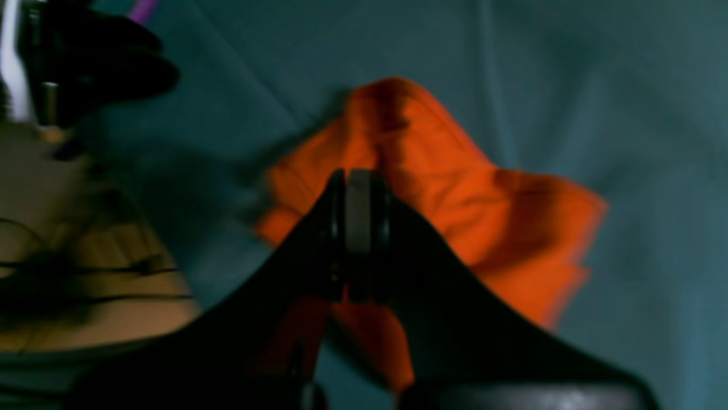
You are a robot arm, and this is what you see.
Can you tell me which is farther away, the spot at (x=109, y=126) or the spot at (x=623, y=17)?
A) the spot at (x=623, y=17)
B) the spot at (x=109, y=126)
B
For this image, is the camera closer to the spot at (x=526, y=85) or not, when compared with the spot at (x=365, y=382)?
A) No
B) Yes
A
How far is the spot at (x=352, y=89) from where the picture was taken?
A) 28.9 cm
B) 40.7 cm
A
